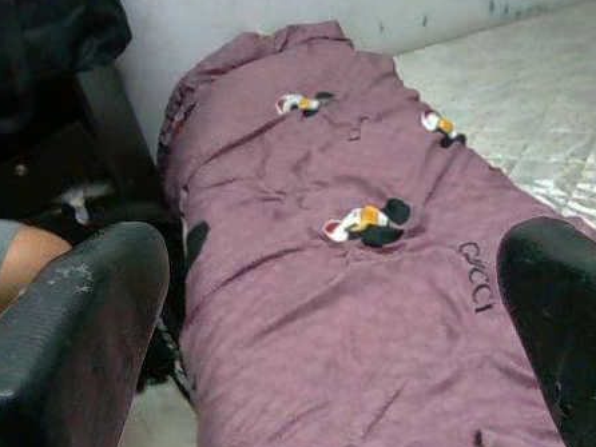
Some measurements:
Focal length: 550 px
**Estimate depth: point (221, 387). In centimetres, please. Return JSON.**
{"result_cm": 57.8}

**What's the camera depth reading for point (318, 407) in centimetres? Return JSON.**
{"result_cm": 50.7}

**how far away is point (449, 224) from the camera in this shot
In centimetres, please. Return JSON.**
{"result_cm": 68.9}

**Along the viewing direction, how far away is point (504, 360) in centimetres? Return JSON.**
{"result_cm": 50.0}

